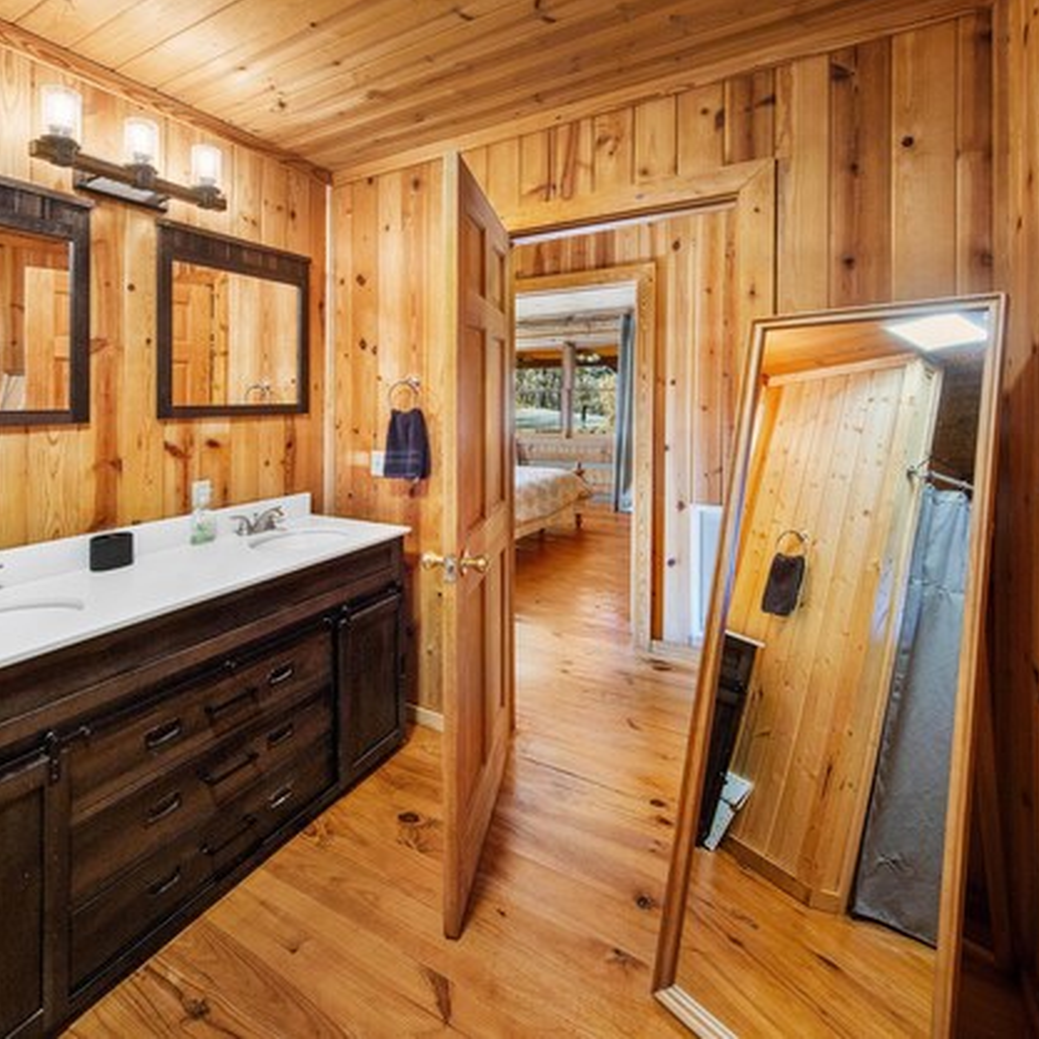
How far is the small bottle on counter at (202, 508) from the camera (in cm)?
236.1
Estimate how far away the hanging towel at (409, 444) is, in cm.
267.2
